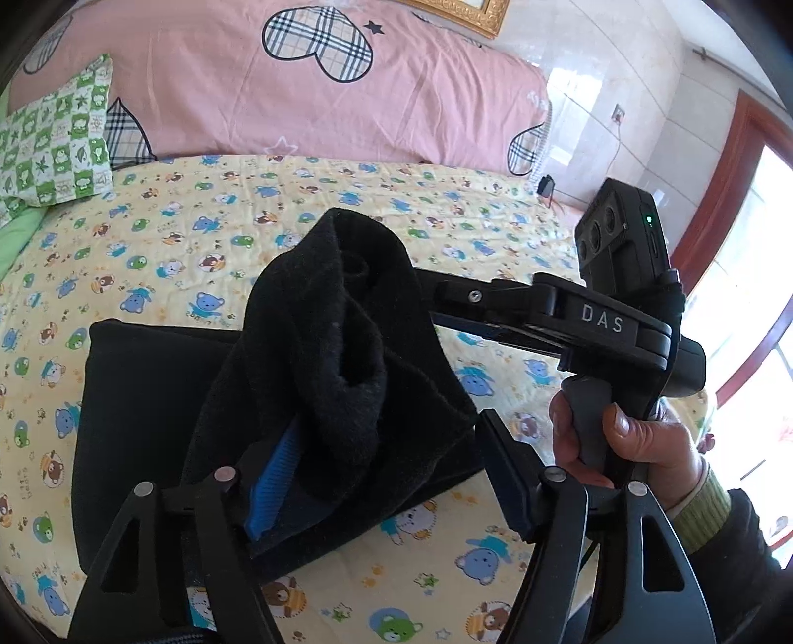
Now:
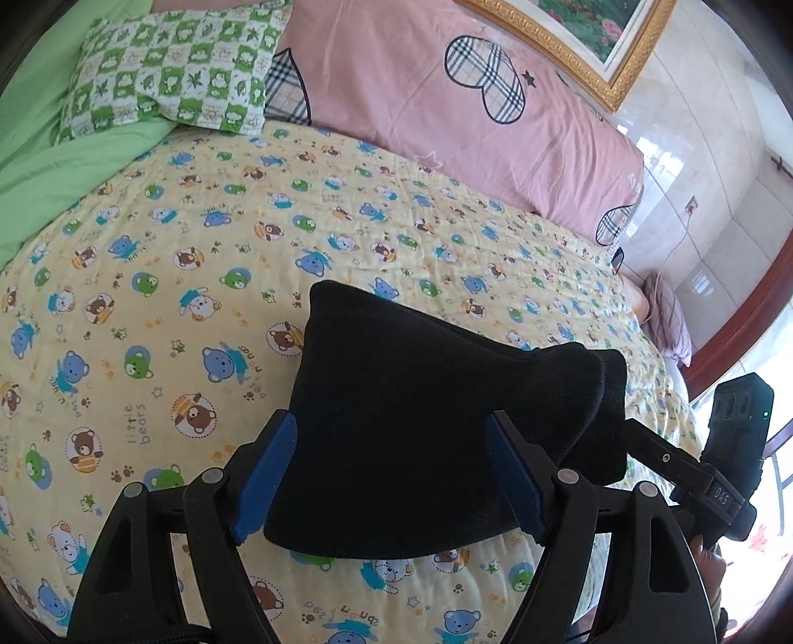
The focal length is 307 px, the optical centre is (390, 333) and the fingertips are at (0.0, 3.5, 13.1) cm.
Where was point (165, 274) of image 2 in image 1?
[33, 353]
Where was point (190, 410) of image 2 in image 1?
[49, 465]
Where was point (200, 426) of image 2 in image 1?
[55, 477]
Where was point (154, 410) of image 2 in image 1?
[31, 470]
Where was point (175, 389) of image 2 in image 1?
[40, 450]
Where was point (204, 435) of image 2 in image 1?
[58, 485]
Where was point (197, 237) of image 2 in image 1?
[53, 311]
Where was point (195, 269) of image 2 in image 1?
[50, 342]
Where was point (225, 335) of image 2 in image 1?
[68, 394]
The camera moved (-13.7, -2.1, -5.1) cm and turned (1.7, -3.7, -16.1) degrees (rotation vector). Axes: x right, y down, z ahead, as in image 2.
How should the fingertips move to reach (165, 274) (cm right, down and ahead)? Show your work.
Match in image 1: (33, 353)
Lens distortion: too large to triangulate
Estimated depth ≈ 20.8 cm
Right of the camera ≈ -19.4 cm
Down from the camera ≈ -5.1 cm
From the fingertips = (right, down, depth) - fingertips = (-19.4, -5.1, 20.8) - (0.0, 3.5, 13.1) = (-19.4, -8.6, 7.7) cm
Would the fingertips close on that exact spot? no
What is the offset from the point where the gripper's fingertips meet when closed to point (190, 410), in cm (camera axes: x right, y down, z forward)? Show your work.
Match in image 1: (49, 465)
Lens distortion: too large to triangulate
Estimated depth ≈ 16.4 cm
Right of the camera ≈ -13.0 cm
Down from the camera ≈ 5.0 cm
From the fingertips = (right, down, depth) - fingertips = (-13.0, 5.0, 16.4) - (0.0, 3.5, 13.1) = (-13.0, 1.5, 3.3) cm
Would the fingertips close on that exact spot? no
